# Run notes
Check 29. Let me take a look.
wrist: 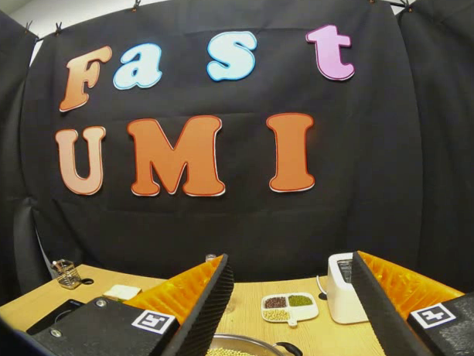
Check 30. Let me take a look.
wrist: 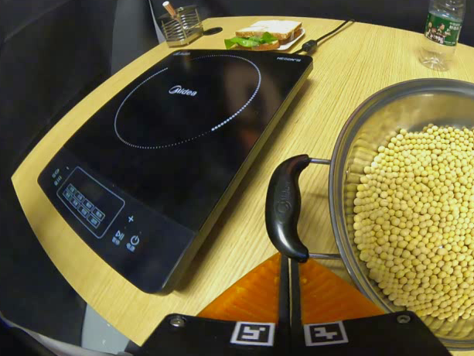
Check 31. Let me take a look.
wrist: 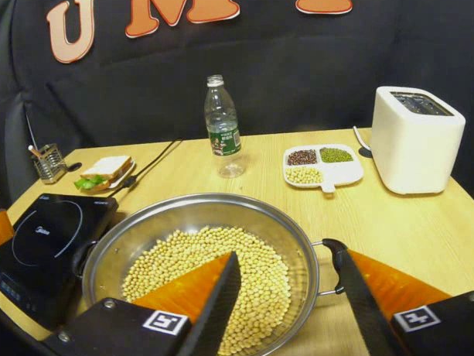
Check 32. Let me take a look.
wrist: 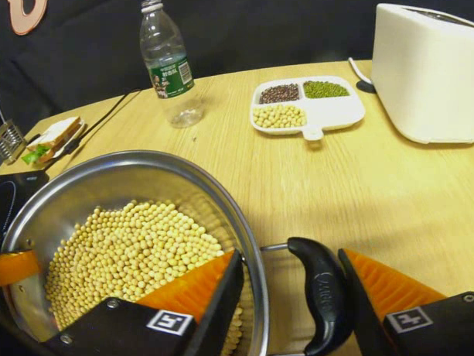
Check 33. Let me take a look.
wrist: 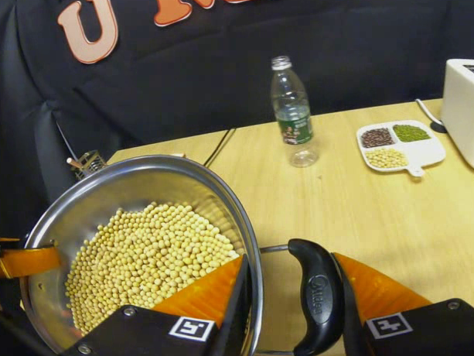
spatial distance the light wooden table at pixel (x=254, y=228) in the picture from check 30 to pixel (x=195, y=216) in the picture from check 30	6.1 centimetres
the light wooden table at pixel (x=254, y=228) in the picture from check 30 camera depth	21.9 centimetres
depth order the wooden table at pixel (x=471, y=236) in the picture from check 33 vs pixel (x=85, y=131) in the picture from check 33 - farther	pixel (x=85, y=131) in the picture from check 33
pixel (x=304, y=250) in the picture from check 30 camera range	12.8 centimetres
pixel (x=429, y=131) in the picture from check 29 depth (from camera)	87.3 centimetres
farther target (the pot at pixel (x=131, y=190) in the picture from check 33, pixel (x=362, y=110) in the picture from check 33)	pixel (x=362, y=110) in the picture from check 33
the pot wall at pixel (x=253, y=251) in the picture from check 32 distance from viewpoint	12.4 centimetres
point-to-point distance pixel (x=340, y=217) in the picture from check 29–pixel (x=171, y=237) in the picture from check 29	67.2 centimetres
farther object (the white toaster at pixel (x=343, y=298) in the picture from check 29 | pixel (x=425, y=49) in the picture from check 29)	pixel (x=425, y=49) in the picture from check 29
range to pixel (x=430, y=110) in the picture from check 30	19.5 centimetres
